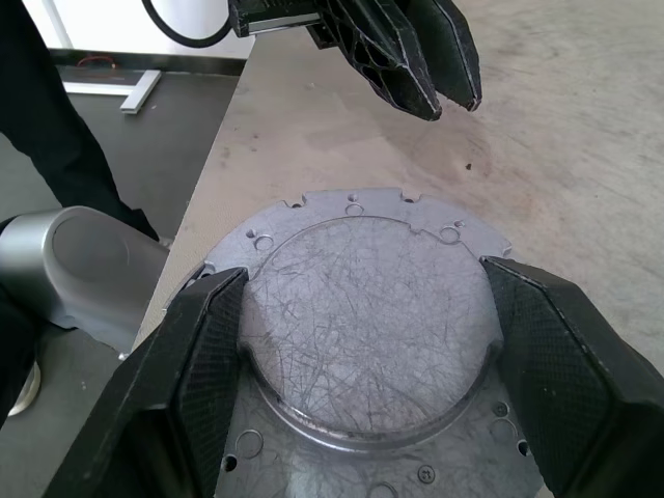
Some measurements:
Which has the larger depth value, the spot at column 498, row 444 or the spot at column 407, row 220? the spot at column 407, row 220
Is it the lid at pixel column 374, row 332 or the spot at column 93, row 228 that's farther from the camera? the spot at column 93, row 228
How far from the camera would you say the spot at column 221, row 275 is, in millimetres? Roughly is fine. about 97 mm
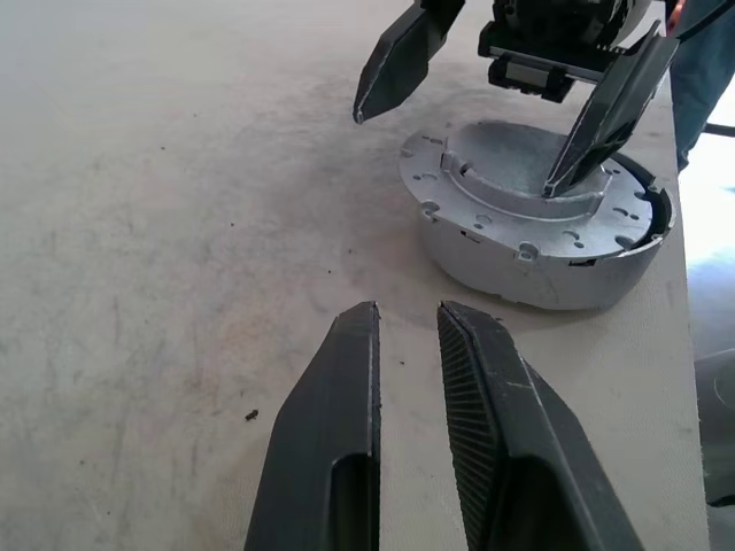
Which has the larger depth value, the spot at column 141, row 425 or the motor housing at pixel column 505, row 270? the motor housing at pixel column 505, row 270
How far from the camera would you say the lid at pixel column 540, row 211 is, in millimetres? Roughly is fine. about 159 mm
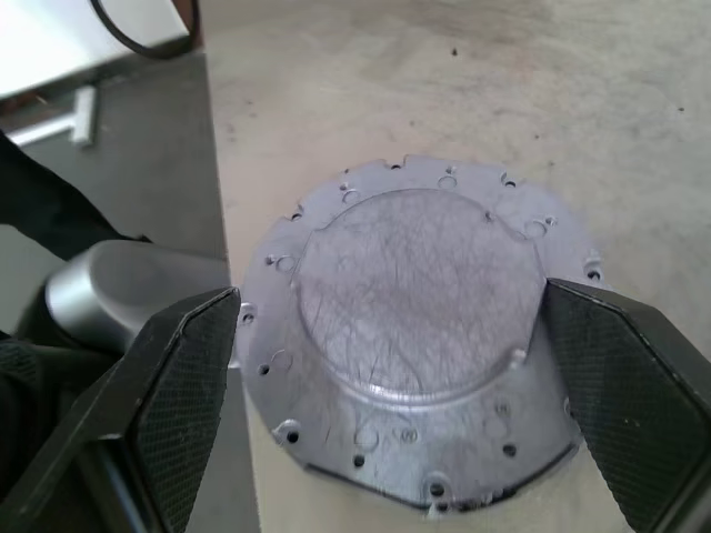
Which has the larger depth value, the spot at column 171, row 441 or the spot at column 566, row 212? the spot at column 566, row 212
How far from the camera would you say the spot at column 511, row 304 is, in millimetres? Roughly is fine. about 98 mm
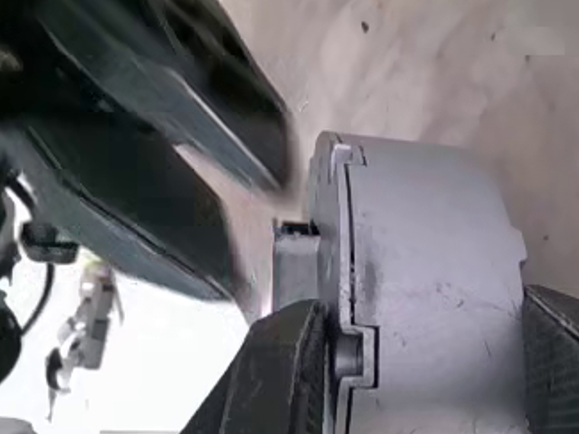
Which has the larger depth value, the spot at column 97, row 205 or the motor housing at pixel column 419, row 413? the spot at column 97, row 205
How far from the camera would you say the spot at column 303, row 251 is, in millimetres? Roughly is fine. about 119 mm
